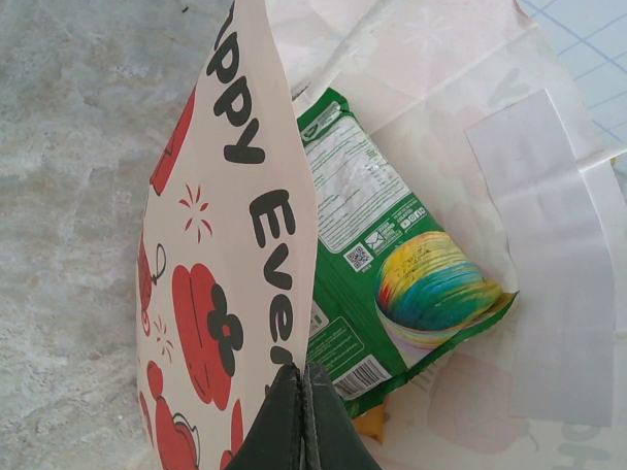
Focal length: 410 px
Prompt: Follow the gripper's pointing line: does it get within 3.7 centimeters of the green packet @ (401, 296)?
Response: nope

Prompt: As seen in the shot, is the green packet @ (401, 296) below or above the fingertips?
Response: above

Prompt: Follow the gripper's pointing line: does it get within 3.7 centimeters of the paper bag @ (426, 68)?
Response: nope

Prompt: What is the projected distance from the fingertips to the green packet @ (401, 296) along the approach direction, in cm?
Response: 10.4

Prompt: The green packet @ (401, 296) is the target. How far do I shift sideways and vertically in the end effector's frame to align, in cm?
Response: right: 5.3, down: 4.6

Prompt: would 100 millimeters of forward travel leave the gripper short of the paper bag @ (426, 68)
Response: yep

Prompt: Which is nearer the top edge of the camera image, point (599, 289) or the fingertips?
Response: point (599, 289)

